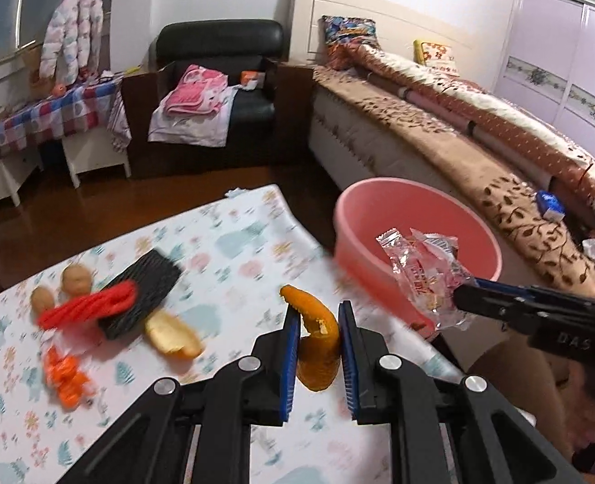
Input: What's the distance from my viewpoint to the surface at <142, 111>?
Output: About 40.7 inches
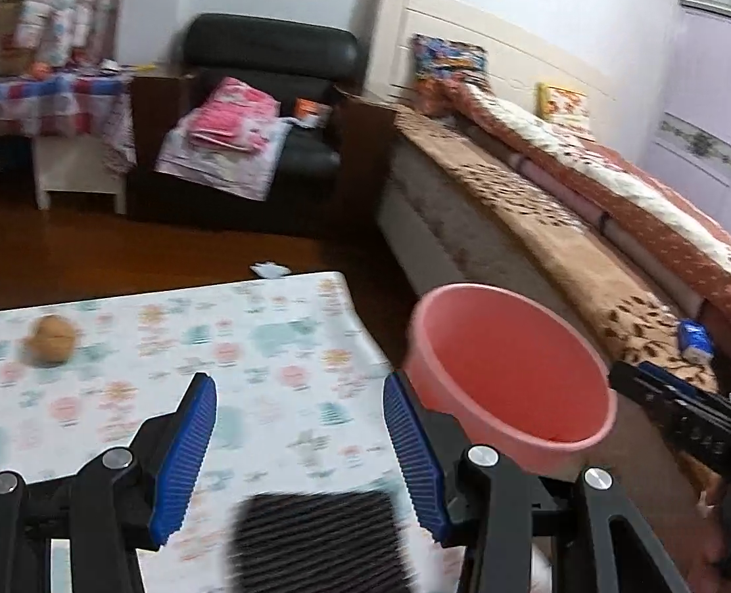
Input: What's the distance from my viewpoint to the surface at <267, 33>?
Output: About 57.5 inches
